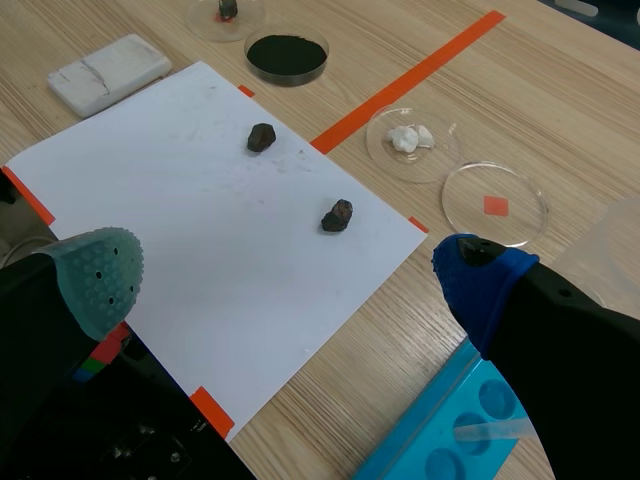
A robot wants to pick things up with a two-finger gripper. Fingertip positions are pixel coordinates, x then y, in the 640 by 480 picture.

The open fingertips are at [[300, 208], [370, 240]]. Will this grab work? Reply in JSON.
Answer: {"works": true}

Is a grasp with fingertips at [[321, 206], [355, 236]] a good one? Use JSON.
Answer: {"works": true}

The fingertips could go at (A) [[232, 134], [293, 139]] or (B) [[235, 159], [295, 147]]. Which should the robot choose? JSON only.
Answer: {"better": "A", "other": "slips"}

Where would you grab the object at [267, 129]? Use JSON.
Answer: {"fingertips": [[237, 145], [287, 140]]}

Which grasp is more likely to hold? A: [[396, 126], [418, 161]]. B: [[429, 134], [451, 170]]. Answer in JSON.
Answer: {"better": "A", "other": "slips"}

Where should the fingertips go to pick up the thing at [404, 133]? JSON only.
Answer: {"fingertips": [[372, 152], [447, 134]]}

